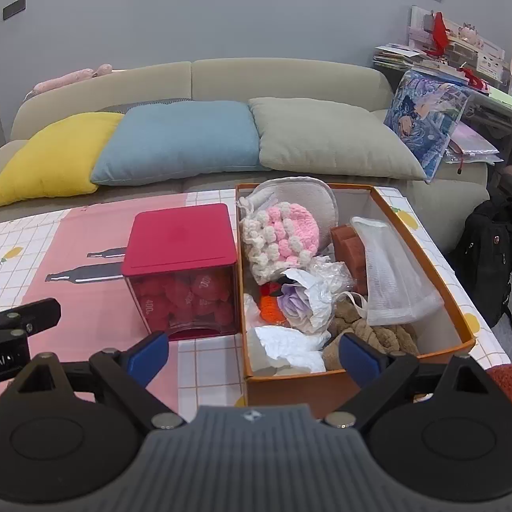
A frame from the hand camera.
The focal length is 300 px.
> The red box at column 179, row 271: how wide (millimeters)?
116 mm
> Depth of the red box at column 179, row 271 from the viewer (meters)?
0.284 m
